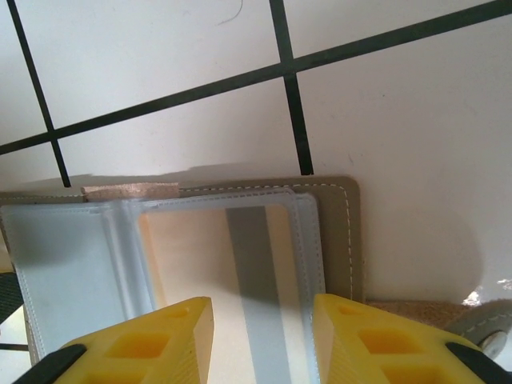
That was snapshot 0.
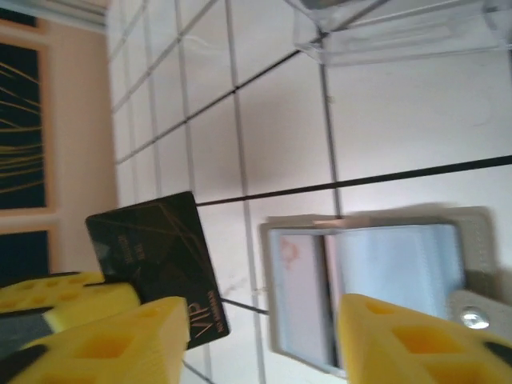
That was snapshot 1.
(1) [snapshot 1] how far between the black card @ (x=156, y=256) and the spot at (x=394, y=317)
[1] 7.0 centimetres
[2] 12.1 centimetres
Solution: 2
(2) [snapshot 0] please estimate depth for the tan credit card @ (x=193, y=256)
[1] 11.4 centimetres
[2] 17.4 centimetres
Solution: 1
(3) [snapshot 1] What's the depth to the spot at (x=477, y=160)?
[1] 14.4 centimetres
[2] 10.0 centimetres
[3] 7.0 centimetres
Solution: 1
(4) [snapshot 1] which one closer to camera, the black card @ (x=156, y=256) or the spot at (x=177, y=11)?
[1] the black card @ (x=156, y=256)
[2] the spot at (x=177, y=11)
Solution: 1
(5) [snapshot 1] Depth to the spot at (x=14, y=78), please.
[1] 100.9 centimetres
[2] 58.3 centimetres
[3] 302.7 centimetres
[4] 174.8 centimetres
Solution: 2
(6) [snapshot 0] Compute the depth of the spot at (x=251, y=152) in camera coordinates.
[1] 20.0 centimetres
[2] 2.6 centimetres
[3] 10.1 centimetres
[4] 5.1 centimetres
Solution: 3
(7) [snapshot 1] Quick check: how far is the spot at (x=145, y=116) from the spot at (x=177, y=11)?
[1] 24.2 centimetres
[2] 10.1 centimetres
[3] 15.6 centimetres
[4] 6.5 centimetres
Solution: 3
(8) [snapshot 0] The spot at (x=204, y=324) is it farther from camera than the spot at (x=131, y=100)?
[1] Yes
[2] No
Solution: 2
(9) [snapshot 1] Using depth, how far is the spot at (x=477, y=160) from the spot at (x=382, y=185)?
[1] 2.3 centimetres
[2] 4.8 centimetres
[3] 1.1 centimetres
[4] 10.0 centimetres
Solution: 2
